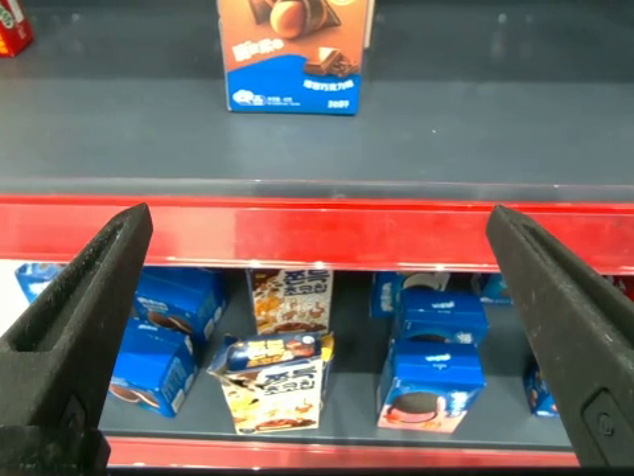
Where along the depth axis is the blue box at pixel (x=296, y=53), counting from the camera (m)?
0.251 m
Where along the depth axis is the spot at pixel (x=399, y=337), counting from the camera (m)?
0.497 m
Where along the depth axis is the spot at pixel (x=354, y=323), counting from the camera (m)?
0.615 m
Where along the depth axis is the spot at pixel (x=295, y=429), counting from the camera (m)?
0.508 m
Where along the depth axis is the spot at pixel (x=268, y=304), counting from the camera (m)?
0.535 m
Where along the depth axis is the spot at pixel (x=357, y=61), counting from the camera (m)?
0.256 m
